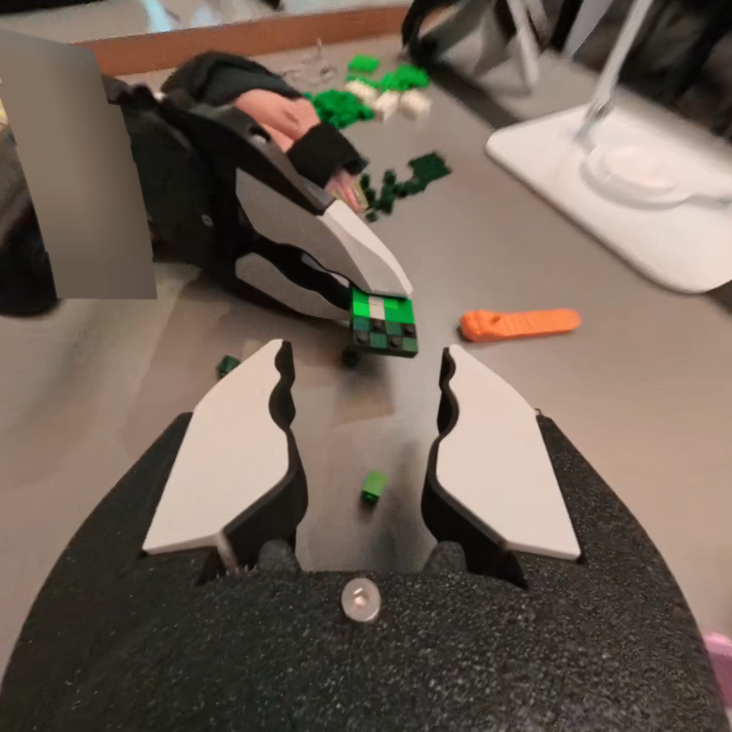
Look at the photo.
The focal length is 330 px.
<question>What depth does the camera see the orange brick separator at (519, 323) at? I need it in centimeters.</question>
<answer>20.0 cm</answer>
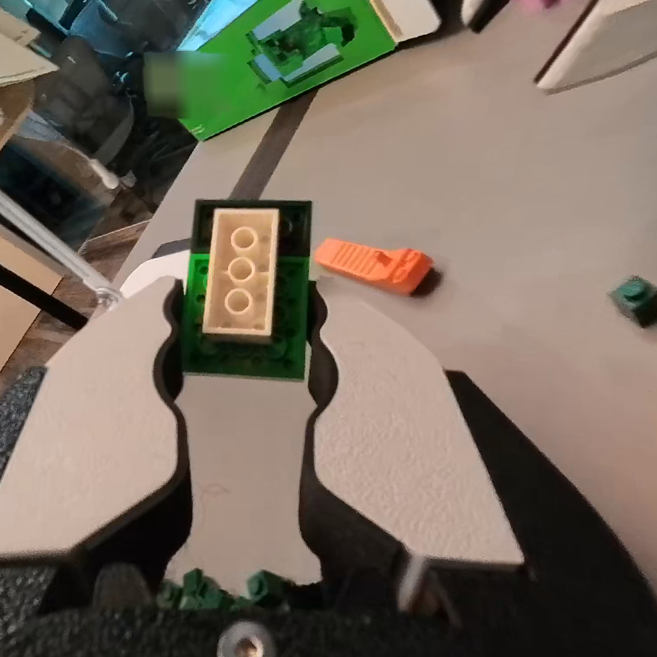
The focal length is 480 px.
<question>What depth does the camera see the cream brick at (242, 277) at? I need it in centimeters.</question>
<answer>11.8 cm</answer>
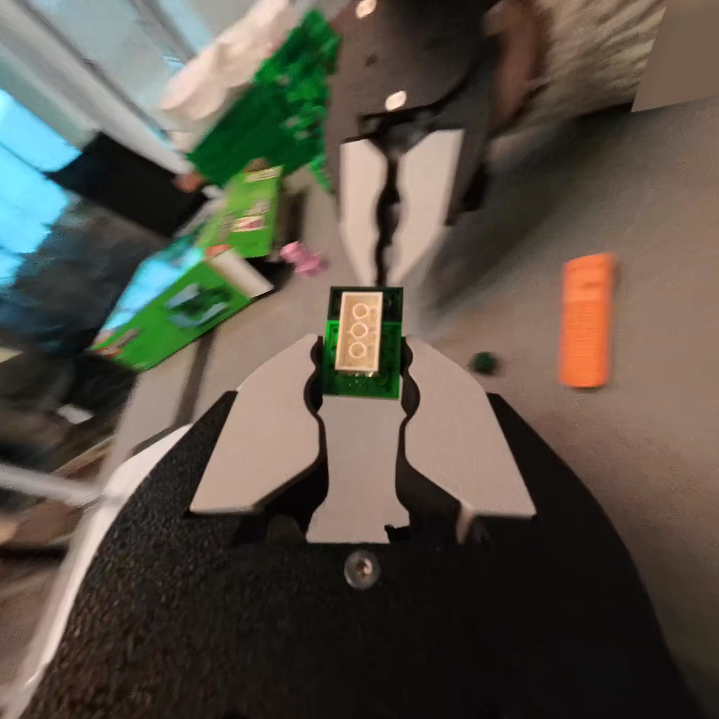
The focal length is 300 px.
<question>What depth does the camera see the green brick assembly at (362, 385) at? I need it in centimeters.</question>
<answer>11.9 cm</answer>
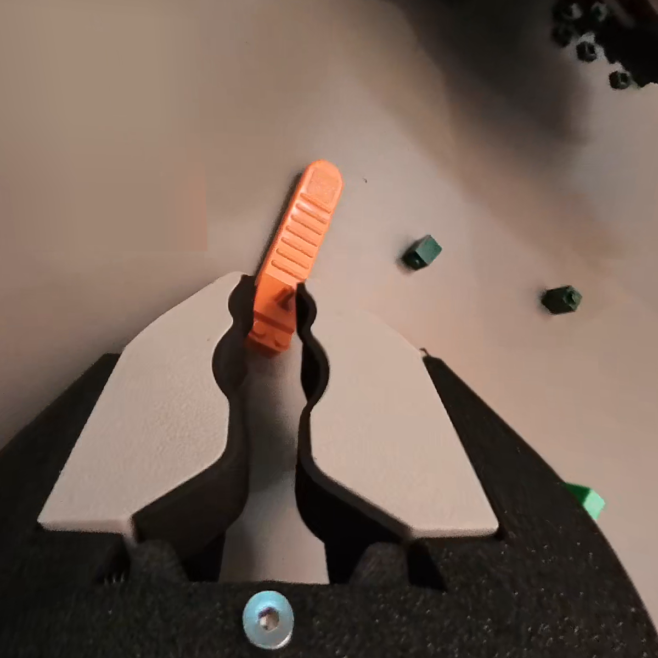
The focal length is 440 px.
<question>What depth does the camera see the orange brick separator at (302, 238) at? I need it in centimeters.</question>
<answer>15.0 cm</answer>
